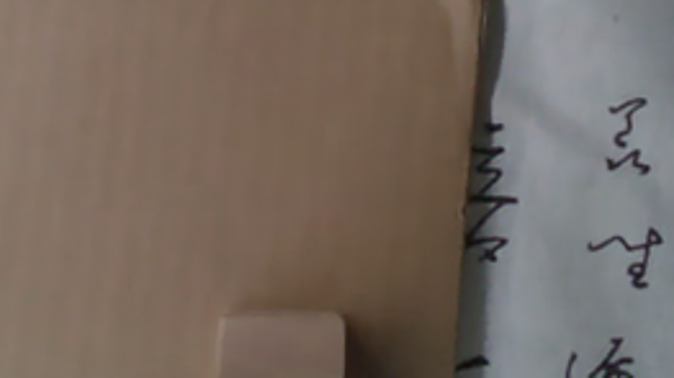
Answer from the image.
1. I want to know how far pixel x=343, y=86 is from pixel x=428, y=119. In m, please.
0.024 m
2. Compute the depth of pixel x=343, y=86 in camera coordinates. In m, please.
0.306 m
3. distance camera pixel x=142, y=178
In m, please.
0.302 m
